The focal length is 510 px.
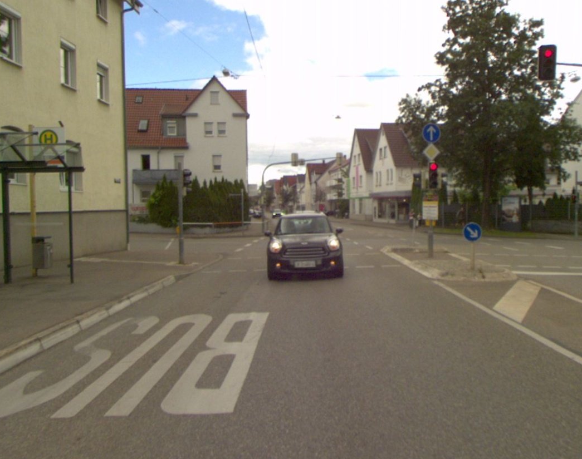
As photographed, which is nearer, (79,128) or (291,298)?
(291,298)

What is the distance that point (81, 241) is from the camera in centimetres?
1643

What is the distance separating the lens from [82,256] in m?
16.5

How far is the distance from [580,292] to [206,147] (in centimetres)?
3617

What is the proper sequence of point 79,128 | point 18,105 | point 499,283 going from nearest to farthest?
point 499,283, point 18,105, point 79,128

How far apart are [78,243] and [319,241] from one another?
8280mm

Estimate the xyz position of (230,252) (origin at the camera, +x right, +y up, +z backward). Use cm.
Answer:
(-257, -97, -2219)

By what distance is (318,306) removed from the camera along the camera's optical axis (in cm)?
899

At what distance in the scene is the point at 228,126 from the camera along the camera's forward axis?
141 ft

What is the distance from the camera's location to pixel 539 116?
33.4m

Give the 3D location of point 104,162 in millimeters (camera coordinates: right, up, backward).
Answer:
(-6534, 2393, -18086)

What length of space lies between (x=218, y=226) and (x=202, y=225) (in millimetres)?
1510

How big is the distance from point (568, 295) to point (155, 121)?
130ft

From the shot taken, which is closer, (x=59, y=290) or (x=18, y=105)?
(x=59, y=290)

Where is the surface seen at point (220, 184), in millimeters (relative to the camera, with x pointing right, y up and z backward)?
(-4965, 3223, -36319)

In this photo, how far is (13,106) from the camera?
13130 millimetres

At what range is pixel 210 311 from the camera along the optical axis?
8.85 m

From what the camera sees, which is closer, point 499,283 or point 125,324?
point 125,324

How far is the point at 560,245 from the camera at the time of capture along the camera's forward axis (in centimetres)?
2655

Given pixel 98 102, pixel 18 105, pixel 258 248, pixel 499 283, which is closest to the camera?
pixel 499 283

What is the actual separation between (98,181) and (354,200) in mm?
58808

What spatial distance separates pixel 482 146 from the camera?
1335 inches

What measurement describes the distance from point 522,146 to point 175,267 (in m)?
26.1
